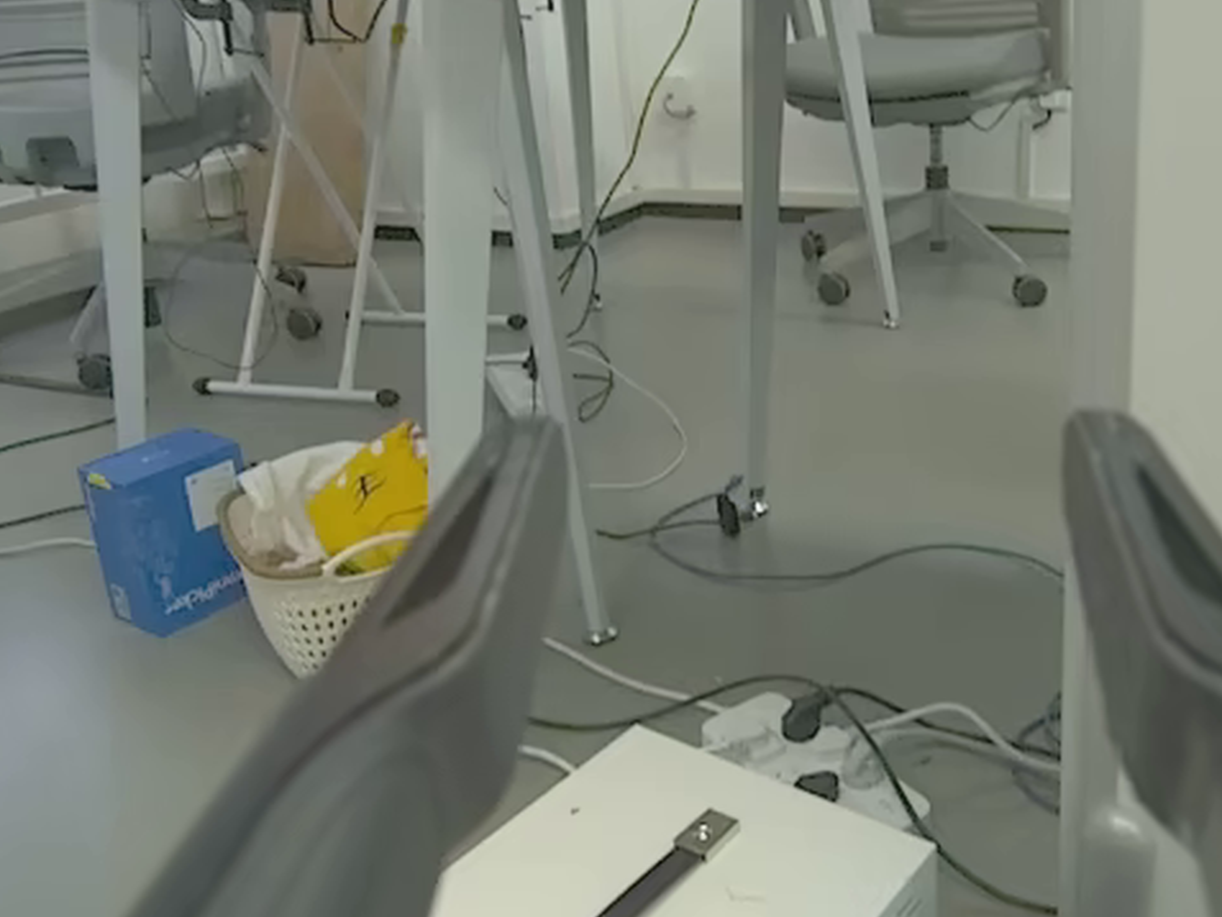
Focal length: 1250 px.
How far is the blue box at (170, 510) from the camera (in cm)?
147.4
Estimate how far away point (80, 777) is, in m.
1.192
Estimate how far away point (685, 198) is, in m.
3.306
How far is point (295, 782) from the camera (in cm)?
7.0
